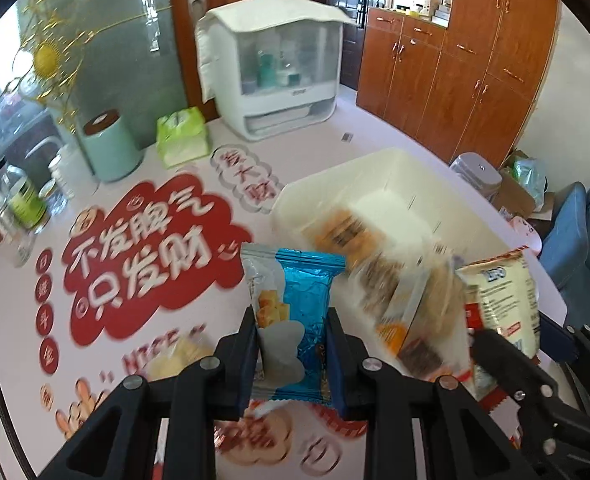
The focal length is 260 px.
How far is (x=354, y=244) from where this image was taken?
30.3 centimetres

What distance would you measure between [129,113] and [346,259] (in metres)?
0.58

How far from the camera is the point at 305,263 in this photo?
111 millimetres

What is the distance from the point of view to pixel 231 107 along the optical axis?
448mm

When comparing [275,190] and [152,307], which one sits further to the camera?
[275,190]

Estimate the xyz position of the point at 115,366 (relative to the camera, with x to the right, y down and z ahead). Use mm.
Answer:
(-226, 157, 236)

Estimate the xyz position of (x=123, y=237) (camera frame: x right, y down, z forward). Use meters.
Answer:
(-0.281, -0.007, 0.354)

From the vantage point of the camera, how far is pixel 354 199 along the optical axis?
39.5 cm

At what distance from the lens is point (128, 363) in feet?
0.79

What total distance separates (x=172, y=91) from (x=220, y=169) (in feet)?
0.92

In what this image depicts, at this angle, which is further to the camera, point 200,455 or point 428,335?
point 428,335

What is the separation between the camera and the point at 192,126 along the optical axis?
1.422 feet

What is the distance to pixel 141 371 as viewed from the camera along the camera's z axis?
23.8 centimetres

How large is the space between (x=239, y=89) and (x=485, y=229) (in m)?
0.45

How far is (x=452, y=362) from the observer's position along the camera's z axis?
0.832ft

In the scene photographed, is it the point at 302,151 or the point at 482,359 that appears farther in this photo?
the point at 302,151

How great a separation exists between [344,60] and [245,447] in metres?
3.24

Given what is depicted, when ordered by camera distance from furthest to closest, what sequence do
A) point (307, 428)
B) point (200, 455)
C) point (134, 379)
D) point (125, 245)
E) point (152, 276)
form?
point (125, 245) > point (152, 276) > point (307, 428) > point (134, 379) > point (200, 455)

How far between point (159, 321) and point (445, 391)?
1.030ft

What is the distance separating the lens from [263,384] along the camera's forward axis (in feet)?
0.34

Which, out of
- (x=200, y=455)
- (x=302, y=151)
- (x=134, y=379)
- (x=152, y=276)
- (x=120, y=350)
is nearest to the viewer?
(x=200, y=455)

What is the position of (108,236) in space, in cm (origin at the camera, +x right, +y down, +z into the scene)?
(-31.7, -1.0, 35.5)

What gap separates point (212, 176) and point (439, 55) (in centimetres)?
175.5
